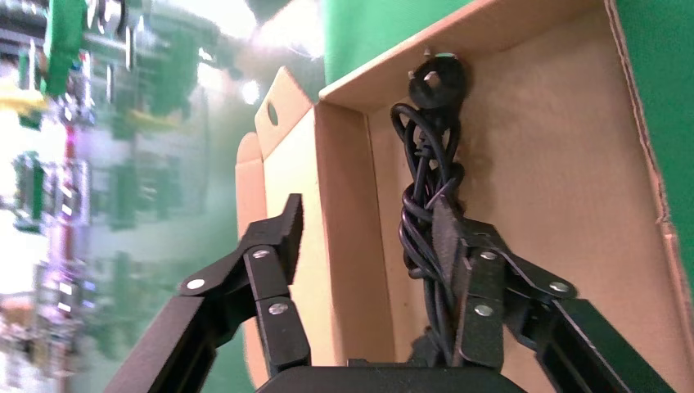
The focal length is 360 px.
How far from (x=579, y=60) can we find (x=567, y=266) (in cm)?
11.3

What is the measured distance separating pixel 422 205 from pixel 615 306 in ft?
0.377

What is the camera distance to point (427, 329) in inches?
9.71

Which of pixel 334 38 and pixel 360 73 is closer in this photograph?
pixel 360 73

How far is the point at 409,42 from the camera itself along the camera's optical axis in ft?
0.713

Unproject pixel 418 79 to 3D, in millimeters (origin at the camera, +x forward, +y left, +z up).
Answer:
(228, -45, 78)

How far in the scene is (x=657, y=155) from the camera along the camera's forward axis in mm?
170

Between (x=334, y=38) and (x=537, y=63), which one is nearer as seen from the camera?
(x=537, y=63)

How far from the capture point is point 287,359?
0.270ft

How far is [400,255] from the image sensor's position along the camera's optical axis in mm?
278

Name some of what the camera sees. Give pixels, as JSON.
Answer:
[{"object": "bundled black power cord", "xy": [425, 163]}]

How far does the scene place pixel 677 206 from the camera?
16.5 cm

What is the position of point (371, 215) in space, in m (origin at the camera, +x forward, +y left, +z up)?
(0.295, -0.020, -0.012)

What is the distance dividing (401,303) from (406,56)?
0.179 m

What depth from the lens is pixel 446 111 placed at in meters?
0.232

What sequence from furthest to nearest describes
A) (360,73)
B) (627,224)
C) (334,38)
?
1. (334,38)
2. (360,73)
3. (627,224)

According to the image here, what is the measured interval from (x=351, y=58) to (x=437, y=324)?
23.4cm

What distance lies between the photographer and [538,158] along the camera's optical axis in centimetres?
20.9
